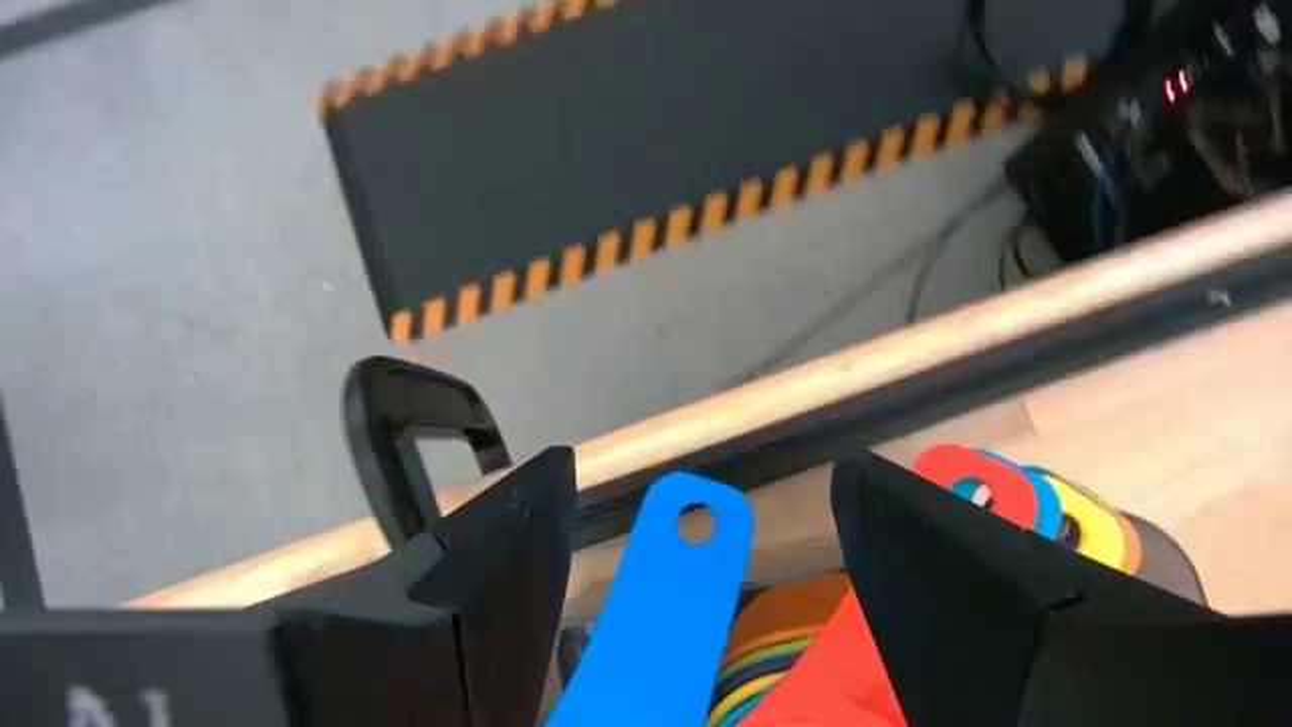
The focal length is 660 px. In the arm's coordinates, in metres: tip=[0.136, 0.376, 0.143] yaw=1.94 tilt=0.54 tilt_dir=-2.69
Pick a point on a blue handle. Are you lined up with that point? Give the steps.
Blue handle: pixel (667, 586)
Spot straight below the gripper: (704, 487)
Error right in the image ~ -0.010 m
Error up in the image ~ -0.025 m
Image right, in the arm's axes = (cos(yaw), sin(yaw)) = (cos(1.94), sin(1.94)) = (-0.361, 0.933)
Image up, in the arm's axes = (-sin(yaw), cos(yaw)) = (-0.933, -0.361)
Move = error right * image right + error up * image up = -0.010 * (-0.361, 0.933) + (-0.025) * (-0.933, -0.361) = (0.027, 0.000) m
Goal = tip + move = (0.136, 0.376) + (0.027, 0.000) = (0.163, 0.376) m
Distance to move = sqrt(0.027**2 + 0.000**2) = 0.027 m
Lined up (within 0.02 m)? 0.027 >= 0.02, so no
